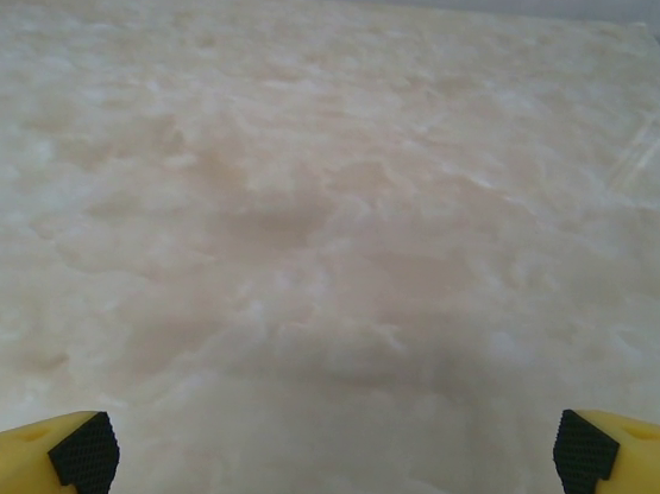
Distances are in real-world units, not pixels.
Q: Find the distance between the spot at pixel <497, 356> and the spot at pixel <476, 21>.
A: It comes to 31.3 centimeters.
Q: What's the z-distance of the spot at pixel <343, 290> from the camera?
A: It's about 22.5 centimeters away.
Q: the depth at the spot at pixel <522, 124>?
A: Maybe 31.6 centimeters.
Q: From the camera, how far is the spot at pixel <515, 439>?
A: The depth is 18.6 centimeters.
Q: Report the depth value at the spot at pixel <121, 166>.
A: I'd estimate 26.8 centimeters.
